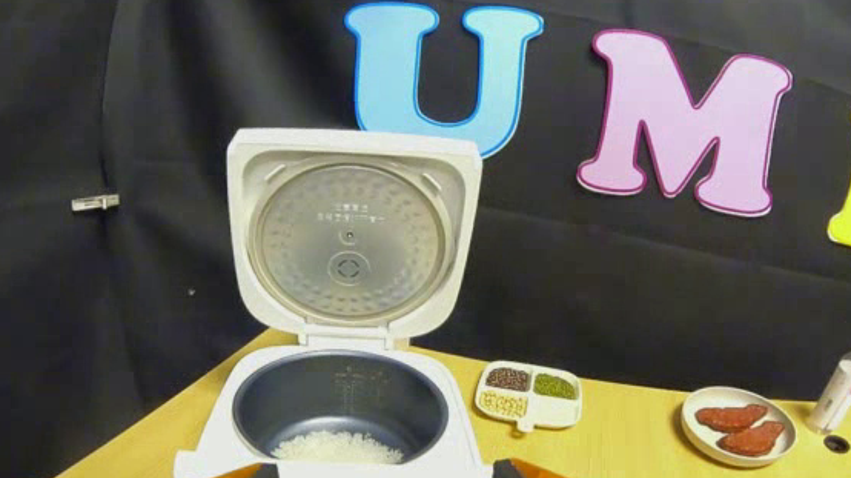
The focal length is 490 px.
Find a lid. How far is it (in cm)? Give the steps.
Pixel: (349, 200)
Edges: (231, 228), (469, 241)
Size in pixels = sqrt((469 - 231)^2 + (241 - 228)^2) = 238 px
Physical size: about 24.0 cm
Depth = focal length * physical size / size in pixels = 490 * 24.0 / 238 = 49.4 cm
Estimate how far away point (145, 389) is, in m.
0.996
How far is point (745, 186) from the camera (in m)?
0.649
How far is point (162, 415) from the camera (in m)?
0.581
